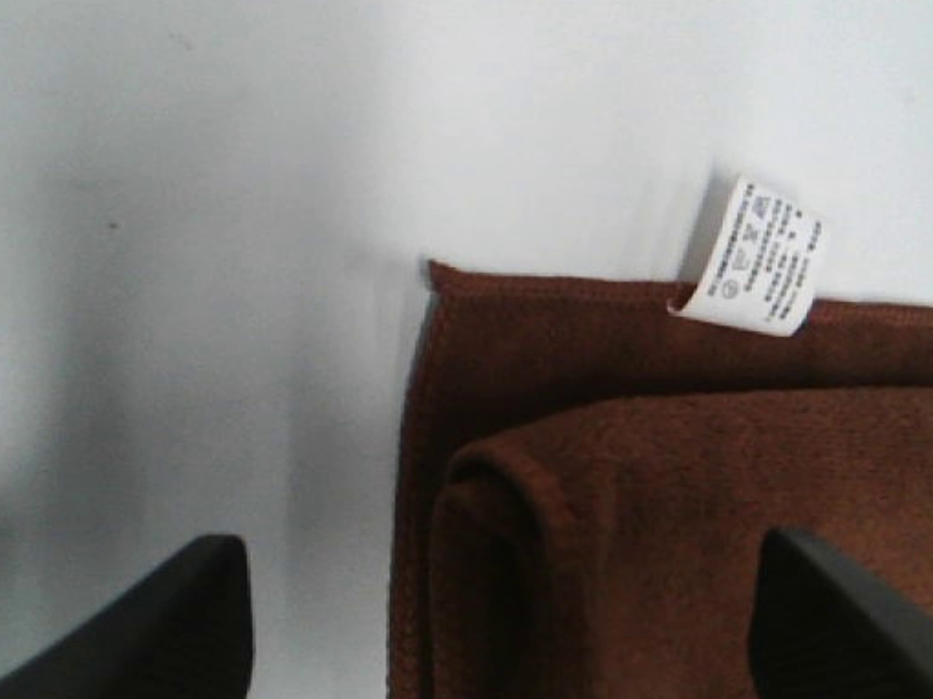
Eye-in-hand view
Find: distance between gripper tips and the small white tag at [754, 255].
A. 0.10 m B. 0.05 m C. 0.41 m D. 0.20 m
A. 0.10 m
